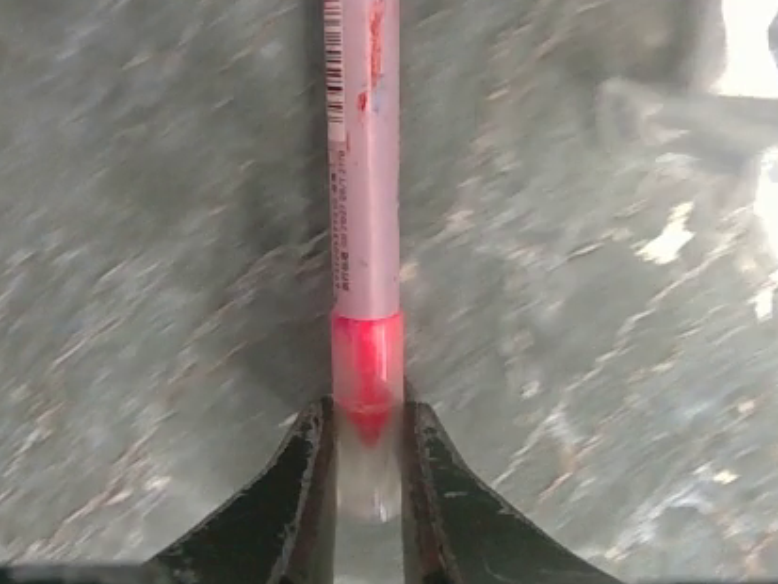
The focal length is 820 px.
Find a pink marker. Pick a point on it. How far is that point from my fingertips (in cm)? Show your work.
Where the fingertips would meet: pixel (371, 423), depth ≈ 14.9 cm
Pink marker: pixel (360, 46), depth ≈ 12.2 cm
Ahead = object depth − fingertip depth = 12.2 − 14.9 = -2.7 cm
Right of the fingertips ≈ -0.1 cm
Down from the fingertips ≈ -6.0 cm
Distance = √(ahead² + right² + down²) = √((-2.7)² + (-0.1)² + (-6.0)²) = 6.6 cm
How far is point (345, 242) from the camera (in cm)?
13.4
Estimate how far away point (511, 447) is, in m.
0.158
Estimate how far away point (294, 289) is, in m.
0.145
